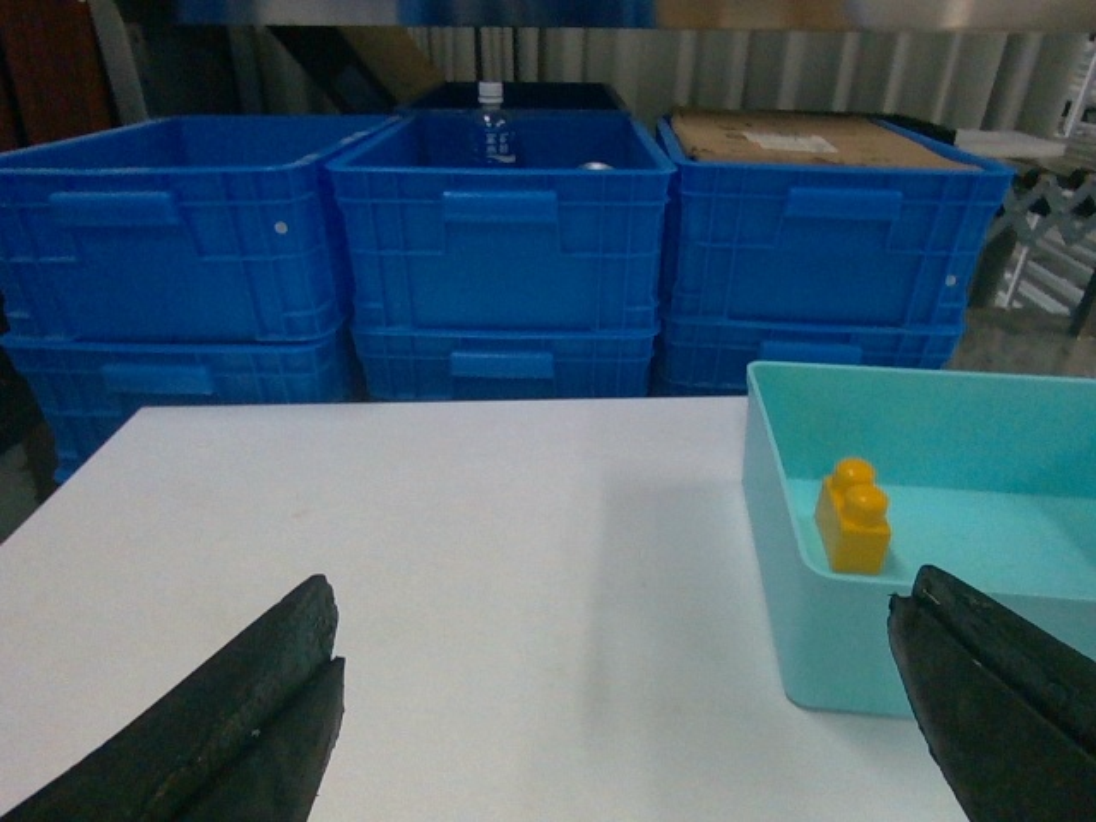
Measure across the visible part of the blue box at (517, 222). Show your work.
Physical size ≈ 29.3 cm
Edge pixels: (346, 222), (661, 222)
Size in pixels = 661 - 346 = 315 px
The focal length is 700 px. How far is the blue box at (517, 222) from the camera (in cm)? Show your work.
Distance from the camera = focal length · physical size / size in pixels = 700 · 29.3 / 315 = 65.1 cm
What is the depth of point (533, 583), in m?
0.467
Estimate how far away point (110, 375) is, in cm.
66.5
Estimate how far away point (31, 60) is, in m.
0.903
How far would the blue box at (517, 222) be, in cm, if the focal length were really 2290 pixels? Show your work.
Distance from the camera = focal length · physical size / size in pixels = 2290 · 29.3 / 315 = 213.0 cm
